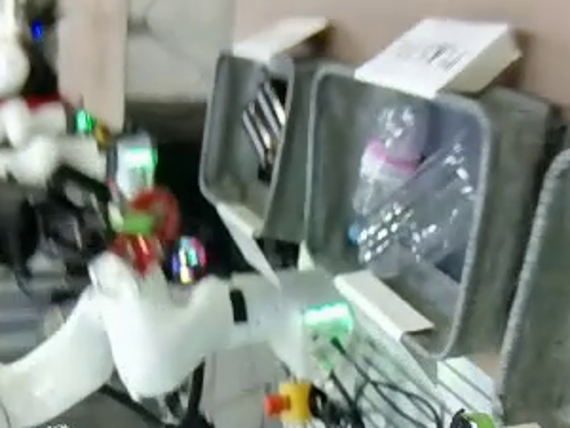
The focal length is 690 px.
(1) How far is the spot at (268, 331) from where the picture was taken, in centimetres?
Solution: I'd estimate 111.7 centimetres.
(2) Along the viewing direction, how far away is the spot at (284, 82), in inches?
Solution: It's roughly 38.5 inches from the lens.
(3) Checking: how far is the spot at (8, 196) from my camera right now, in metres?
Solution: 0.637 metres.
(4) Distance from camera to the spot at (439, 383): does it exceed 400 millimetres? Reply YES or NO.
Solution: YES
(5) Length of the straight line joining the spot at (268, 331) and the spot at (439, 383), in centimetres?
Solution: It's about 30.9 centimetres.
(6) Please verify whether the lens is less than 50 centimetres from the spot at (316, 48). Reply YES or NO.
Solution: NO
